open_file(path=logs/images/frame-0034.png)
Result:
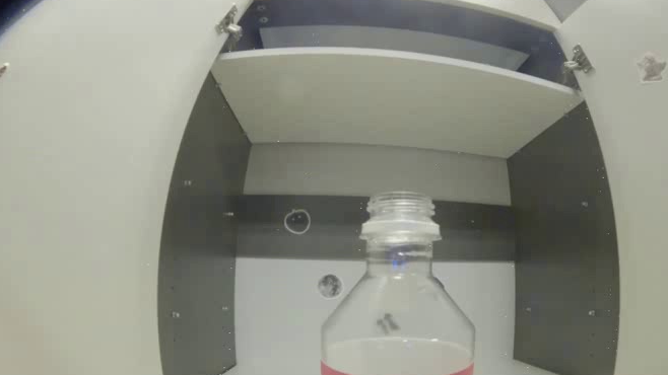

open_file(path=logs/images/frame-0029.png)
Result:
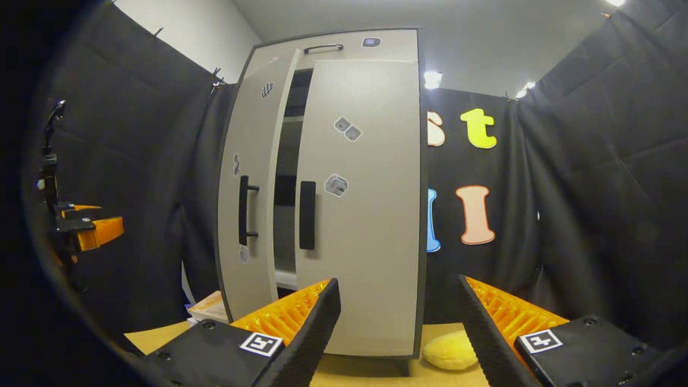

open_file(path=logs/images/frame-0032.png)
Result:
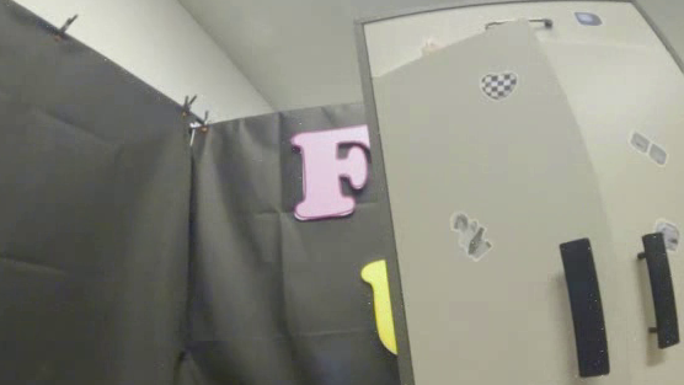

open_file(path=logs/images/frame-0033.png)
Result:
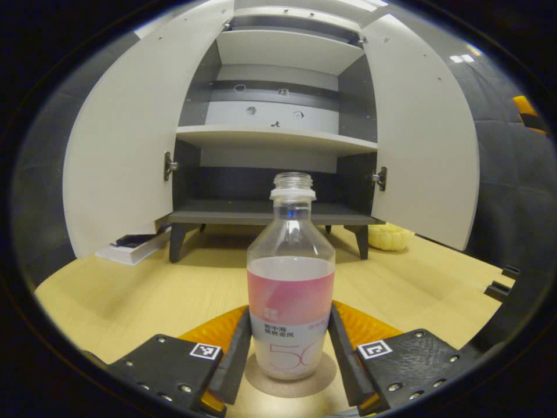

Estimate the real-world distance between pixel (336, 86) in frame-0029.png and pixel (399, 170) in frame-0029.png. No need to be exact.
0.25 m
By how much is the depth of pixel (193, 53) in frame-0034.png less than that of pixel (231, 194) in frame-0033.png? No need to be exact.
0.26 m
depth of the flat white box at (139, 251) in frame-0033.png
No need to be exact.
0.36 m
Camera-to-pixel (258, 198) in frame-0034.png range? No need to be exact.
0.55 m
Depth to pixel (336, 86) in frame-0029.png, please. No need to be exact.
0.49 m
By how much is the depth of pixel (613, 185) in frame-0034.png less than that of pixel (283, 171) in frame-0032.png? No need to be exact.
0.96 m
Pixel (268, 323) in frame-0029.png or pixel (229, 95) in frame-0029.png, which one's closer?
Pixel (268, 323) in frame-0029.png
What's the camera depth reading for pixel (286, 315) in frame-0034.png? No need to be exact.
0.47 m
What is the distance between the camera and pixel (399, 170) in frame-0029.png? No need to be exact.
0.46 m
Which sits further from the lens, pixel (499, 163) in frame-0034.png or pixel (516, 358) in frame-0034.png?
Pixel (499, 163) in frame-0034.png
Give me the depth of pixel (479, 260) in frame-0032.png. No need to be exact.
0.45 m
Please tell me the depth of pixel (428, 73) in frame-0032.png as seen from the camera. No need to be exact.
0.57 m
